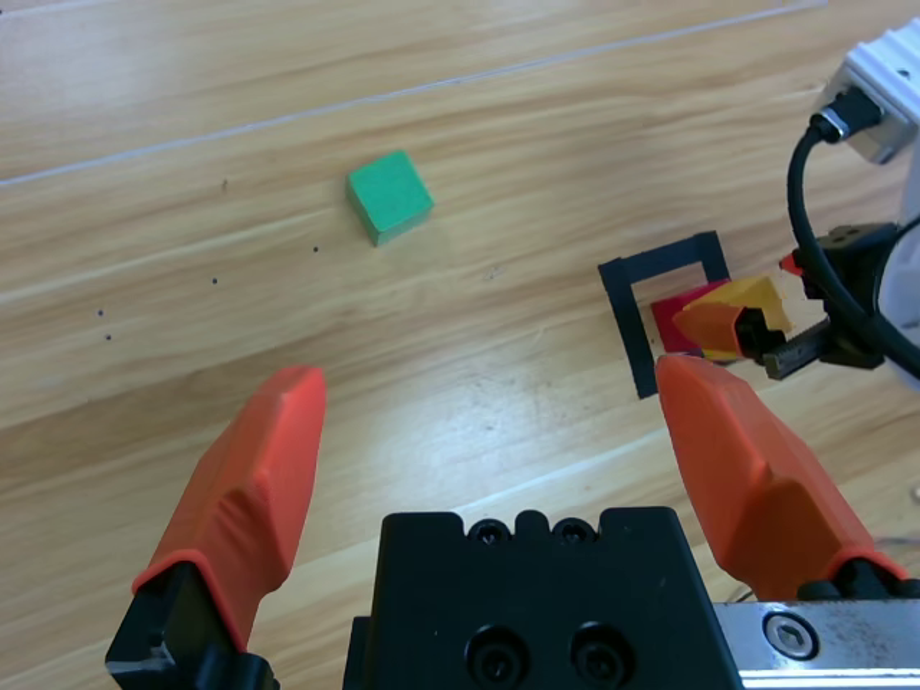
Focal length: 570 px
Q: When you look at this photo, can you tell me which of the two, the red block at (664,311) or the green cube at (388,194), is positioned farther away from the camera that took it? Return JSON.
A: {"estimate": "red block"}
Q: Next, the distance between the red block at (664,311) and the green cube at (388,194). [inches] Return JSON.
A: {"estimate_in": 8.5}
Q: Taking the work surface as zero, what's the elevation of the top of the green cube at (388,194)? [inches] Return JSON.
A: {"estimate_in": 1.6}
